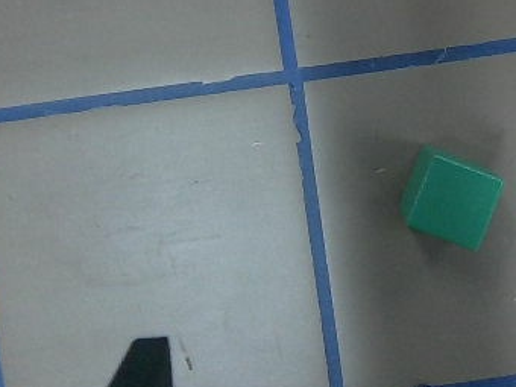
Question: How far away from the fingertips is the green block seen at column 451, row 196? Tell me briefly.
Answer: About 290 millimetres straight-line.

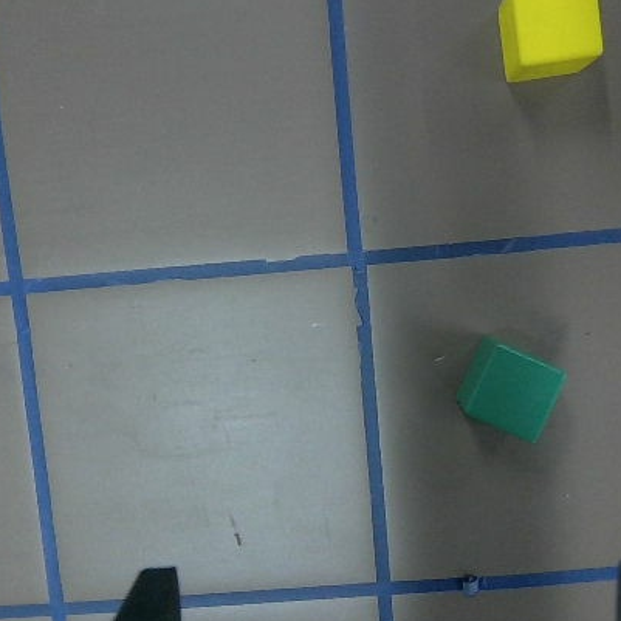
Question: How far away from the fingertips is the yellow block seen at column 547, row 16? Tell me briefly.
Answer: About 373 millimetres straight-line.

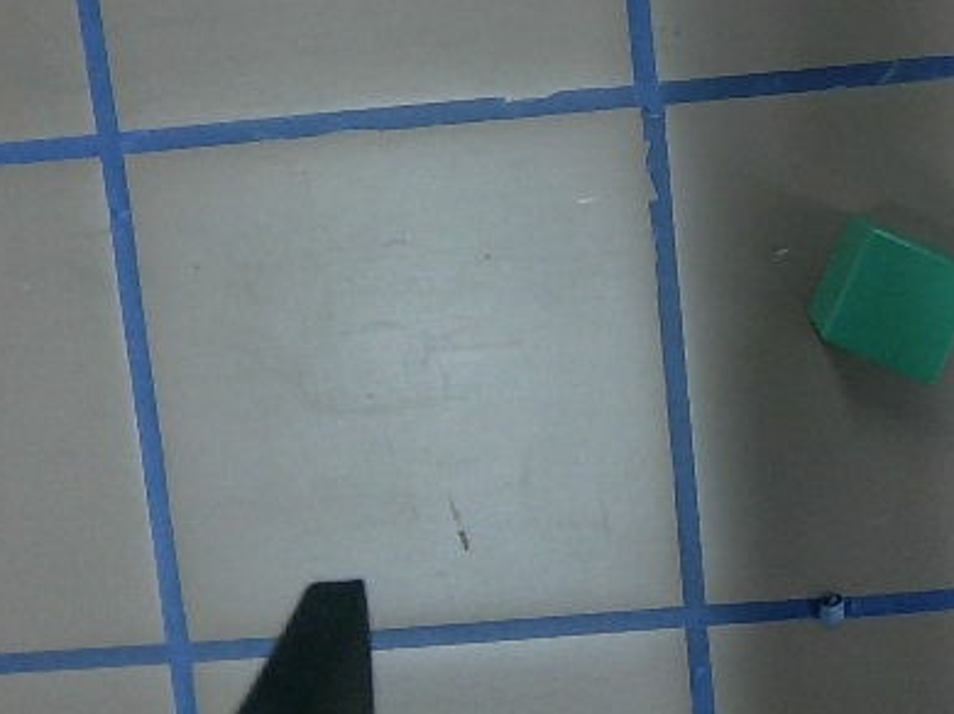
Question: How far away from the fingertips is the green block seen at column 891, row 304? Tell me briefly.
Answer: About 302 millimetres straight-line.

